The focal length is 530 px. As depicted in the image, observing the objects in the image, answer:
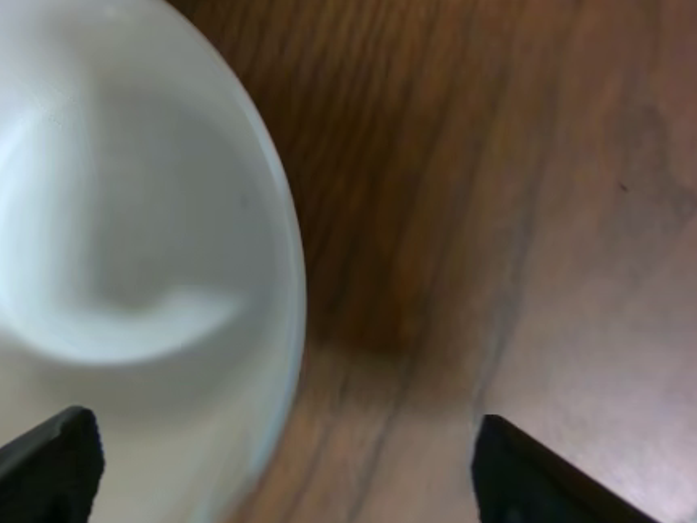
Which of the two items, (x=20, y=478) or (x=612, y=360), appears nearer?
(x=20, y=478)

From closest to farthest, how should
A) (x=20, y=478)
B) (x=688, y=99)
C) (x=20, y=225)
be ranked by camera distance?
(x=20, y=478), (x=688, y=99), (x=20, y=225)

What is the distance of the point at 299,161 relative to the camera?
0.409 feet

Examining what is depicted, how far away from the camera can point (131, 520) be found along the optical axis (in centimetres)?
10.5

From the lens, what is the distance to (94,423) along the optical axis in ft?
0.286

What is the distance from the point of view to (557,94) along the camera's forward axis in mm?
117

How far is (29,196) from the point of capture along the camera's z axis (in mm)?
134

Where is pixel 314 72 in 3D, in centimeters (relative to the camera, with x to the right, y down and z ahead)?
(-0.8, -4.4, 12.2)

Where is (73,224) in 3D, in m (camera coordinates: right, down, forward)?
(-0.074, -0.010, 0.133)

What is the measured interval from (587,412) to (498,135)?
64mm

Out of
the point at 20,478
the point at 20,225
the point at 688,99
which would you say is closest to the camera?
the point at 20,478

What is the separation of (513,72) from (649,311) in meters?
0.058

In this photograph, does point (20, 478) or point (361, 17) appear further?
point (361, 17)

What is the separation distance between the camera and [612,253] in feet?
0.391

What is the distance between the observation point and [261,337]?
12.9cm

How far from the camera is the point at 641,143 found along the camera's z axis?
116 mm

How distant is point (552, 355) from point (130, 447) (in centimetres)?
10.6

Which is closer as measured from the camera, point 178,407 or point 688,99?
point 688,99

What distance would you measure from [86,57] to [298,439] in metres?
0.107

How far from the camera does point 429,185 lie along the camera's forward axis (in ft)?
0.400

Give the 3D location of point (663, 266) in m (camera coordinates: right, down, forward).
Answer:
(0.065, 0.001, 0.118)

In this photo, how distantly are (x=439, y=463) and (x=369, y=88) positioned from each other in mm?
90
